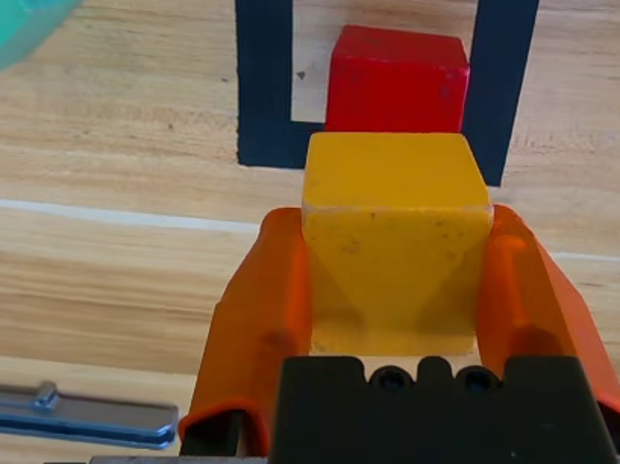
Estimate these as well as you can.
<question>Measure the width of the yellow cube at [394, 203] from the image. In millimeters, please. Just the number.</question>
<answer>38</answer>
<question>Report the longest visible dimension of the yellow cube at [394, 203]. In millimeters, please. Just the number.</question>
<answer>53</answer>
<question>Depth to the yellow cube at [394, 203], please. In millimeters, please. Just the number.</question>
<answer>123</answer>
